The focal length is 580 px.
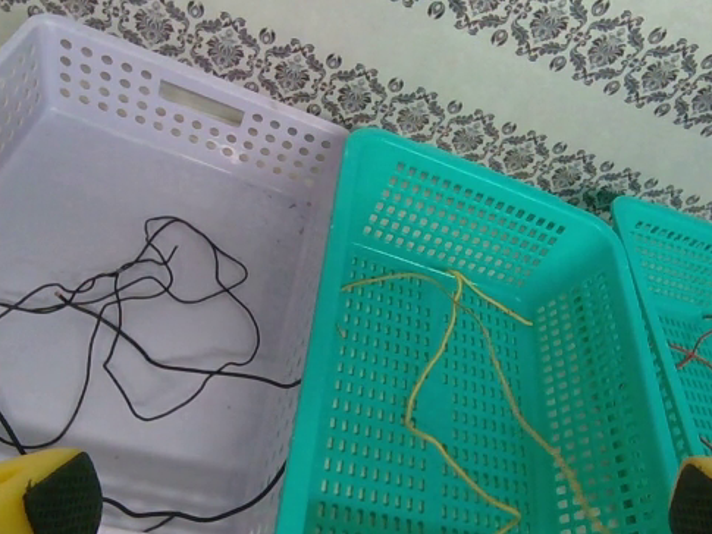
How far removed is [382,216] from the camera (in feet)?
1.66

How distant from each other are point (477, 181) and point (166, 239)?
0.835 ft

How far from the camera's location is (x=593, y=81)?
20.01 inches

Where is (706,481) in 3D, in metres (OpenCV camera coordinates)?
(0.052, 0.032, 0.082)

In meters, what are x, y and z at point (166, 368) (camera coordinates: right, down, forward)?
(-0.128, 0.069, 0.394)

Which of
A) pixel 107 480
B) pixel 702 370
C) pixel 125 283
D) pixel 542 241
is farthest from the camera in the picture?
pixel 702 370

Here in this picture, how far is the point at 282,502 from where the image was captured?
272mm

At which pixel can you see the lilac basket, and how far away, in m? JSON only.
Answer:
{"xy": [198, 99], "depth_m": 0.466}

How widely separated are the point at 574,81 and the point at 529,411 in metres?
0.29

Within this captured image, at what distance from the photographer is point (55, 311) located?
15.30 inches

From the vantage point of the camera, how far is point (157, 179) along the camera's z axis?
482 mm

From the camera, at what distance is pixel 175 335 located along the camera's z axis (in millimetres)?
411

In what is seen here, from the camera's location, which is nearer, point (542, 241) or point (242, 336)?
point (242, 336)

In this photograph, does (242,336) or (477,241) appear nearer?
(242,336)

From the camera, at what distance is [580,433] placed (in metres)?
0.44

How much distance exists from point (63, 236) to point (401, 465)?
0.29 metres

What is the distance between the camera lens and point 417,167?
0.47 meters

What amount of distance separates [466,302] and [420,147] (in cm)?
15.3
